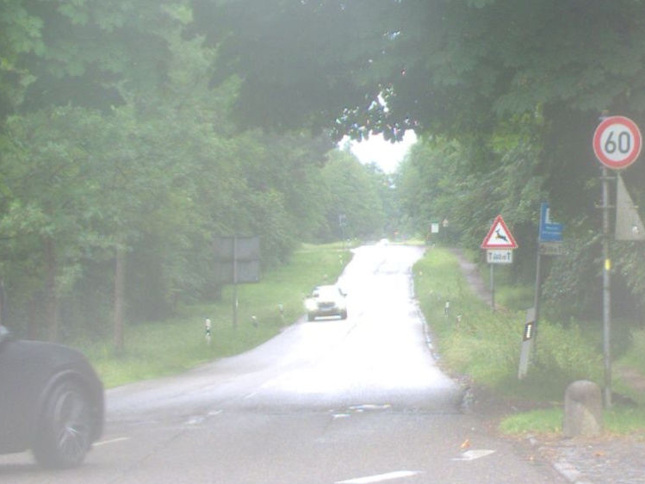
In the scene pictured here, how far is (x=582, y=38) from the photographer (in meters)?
35.3

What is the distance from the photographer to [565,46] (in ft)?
116

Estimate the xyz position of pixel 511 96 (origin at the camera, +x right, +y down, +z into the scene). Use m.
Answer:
(2.45, -1.86, 38.12)

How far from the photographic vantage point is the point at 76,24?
1510 inches

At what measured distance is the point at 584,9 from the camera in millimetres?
35592

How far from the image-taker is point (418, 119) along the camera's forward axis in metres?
41.1

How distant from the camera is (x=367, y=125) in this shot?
145 ft

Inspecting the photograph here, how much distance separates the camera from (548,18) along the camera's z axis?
3536 centimetres

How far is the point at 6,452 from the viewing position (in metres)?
23.8

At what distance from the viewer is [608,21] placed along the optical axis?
35568 millimetres

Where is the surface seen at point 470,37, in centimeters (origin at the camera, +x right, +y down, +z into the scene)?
(180, -247, 3597)
